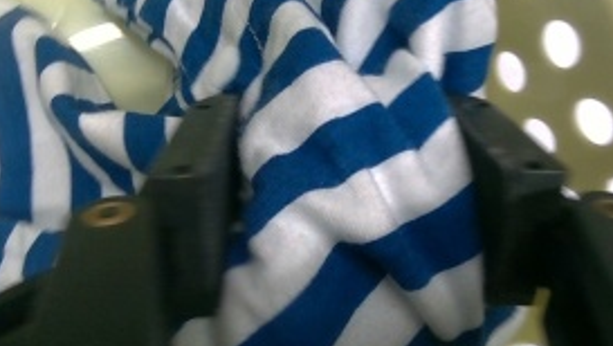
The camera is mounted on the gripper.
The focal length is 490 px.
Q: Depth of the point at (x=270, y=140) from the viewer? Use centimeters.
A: approx. 8.8 cm
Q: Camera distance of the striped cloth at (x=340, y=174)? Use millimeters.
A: approx. 81 mm
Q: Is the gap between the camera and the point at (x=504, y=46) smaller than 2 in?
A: no
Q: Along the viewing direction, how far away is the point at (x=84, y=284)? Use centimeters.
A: approx. 6.2 cm
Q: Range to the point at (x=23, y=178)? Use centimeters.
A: approx. 11.8 cm
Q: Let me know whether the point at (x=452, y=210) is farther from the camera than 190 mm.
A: no
